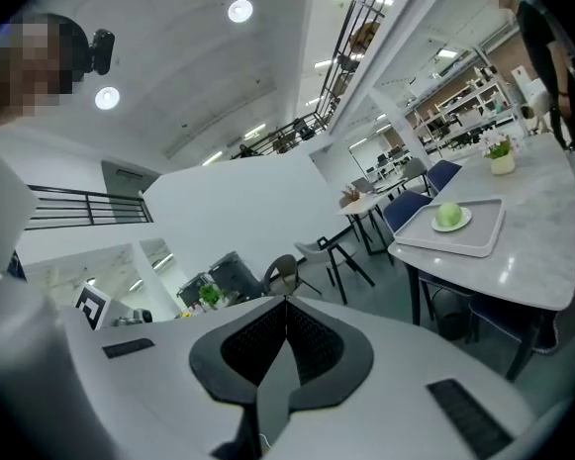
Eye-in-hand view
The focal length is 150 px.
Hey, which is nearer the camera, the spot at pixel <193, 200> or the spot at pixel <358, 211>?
the spot at pixel <358, 211>
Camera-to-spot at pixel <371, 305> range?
1.15 metres
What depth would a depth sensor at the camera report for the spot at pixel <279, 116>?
5.05 metres
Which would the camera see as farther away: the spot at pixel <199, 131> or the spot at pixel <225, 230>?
the spot at pixel <199, 131>
